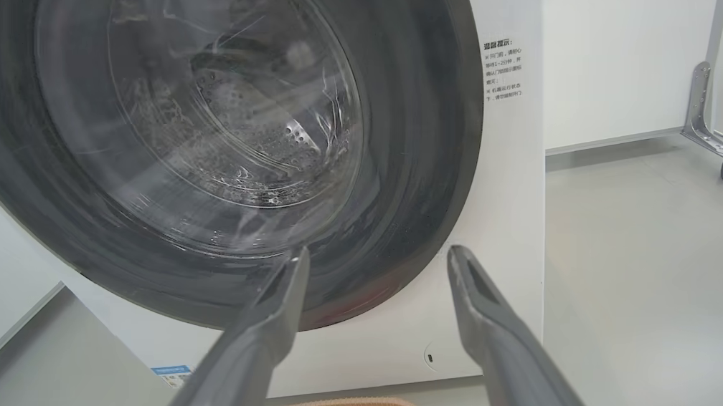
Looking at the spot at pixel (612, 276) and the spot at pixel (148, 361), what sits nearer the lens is the spot at pixel (148, 361).
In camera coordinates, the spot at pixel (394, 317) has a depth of 45.4 centimetres.
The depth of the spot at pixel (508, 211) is 38.0 centimetres.
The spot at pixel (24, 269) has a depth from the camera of 106.2 centimetres.
